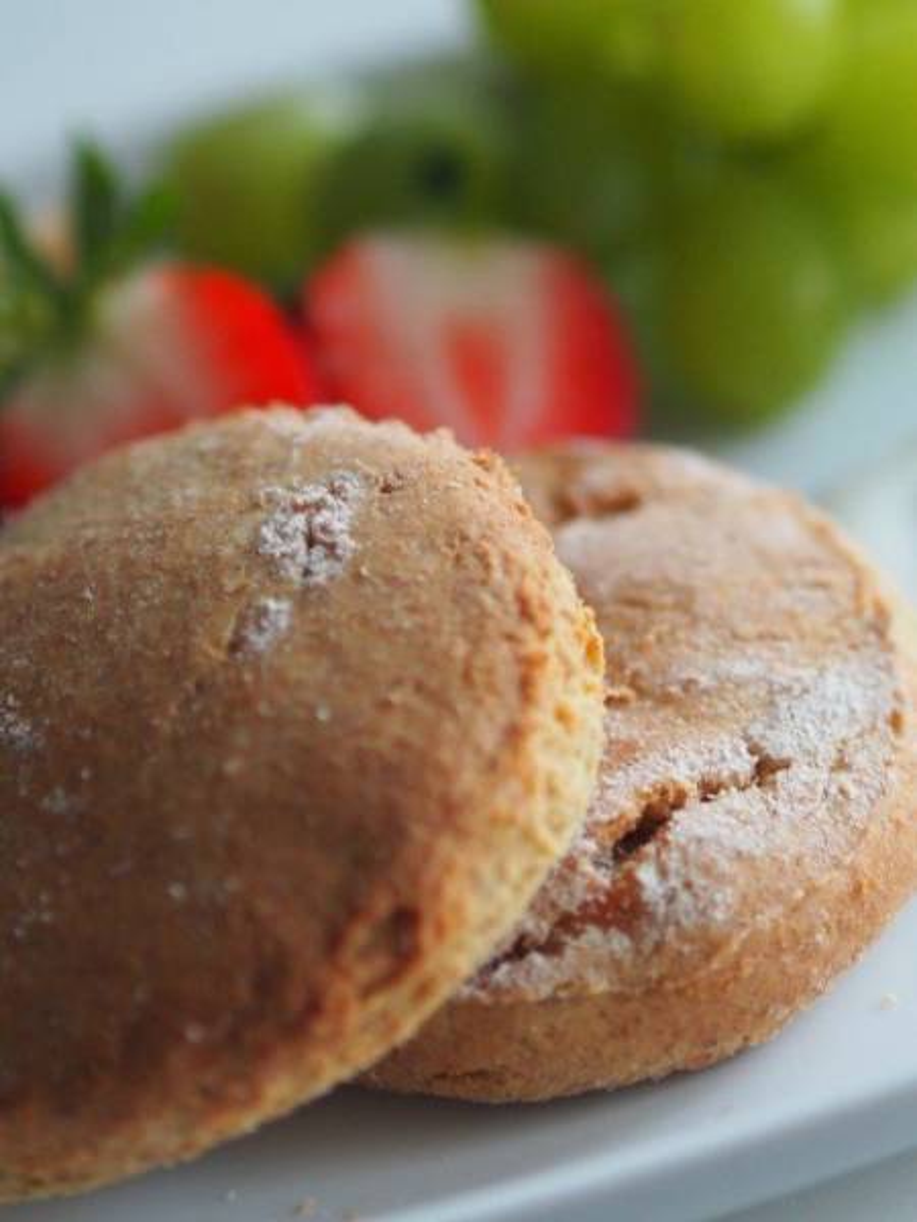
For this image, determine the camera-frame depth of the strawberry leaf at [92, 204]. 23.7 cm
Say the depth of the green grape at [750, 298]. 24.1 cm
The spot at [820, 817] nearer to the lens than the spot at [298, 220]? yes
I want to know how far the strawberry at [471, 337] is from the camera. 24.5 cm
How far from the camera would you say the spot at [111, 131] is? 27.4 cm
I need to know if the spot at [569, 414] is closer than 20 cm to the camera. no
